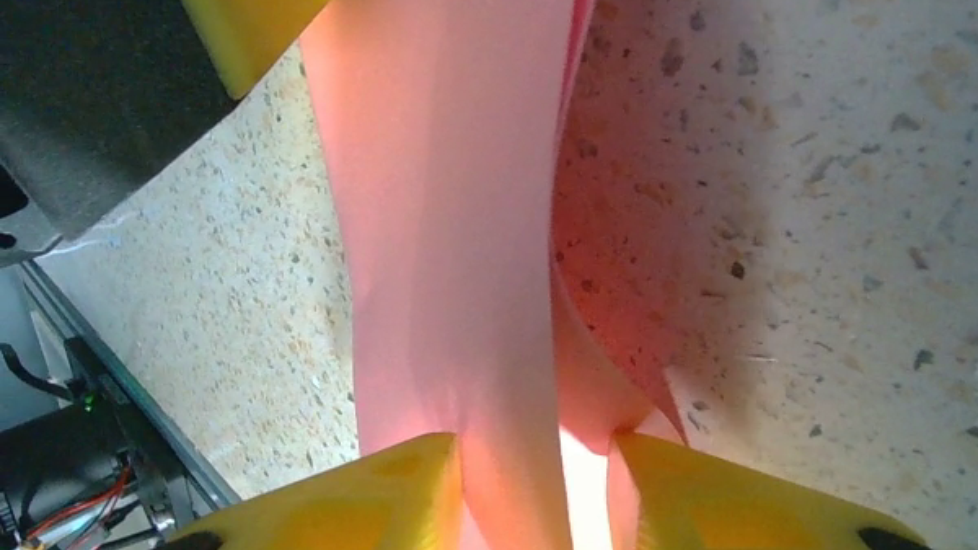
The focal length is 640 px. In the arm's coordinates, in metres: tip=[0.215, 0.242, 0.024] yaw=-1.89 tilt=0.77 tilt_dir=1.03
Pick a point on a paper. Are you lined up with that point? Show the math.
Paper: pixel (463, 157)
Where the gripper would land if it went straight down: (584, 427)
Error right in the picture ≈ -0.026 m
Error up in the picture ≈ 0.040 m
Picture right, in the arm's axes = (cos(yaw), sin(yaw)) = (cos(-1.89), sin(-1.89)) = (-0.314, -0.949)
Picture up, in the arm's axes = (-sin(yaw), cos(yaw)) = (0.949, -0.314)
Move = error right * picture right + error up * picture up = -0.026 * (-0.314, -0.949) + 0.040 * (0.949, -0.314) = (0.046, 0.012) m
New position = tip + move = (0.215, 0.242) + (0.046, 0.012) = (0.261, 0.254) m
Distance to move = sqrt(0.046^2 + 0.012^2) = 0.048 m
Lined up (within 0.02 m)? 0.048 >= 0.02, so no
